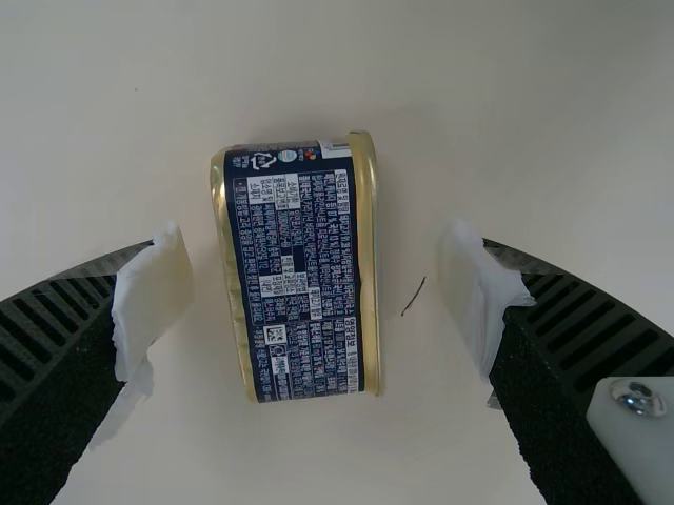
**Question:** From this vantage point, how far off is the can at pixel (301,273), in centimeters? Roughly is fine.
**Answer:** 13 centimeters.

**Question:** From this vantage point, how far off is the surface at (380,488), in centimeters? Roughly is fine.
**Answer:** 24 centimeters.

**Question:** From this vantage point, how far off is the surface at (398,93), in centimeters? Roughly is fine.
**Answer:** 17 centimeters.

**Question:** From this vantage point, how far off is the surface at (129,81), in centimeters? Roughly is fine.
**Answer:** 15 centimeters.

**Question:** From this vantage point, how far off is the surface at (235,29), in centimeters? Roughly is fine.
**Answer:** 15 centimeters.

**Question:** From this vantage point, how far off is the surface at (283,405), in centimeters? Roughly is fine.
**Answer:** 21 centimeters.

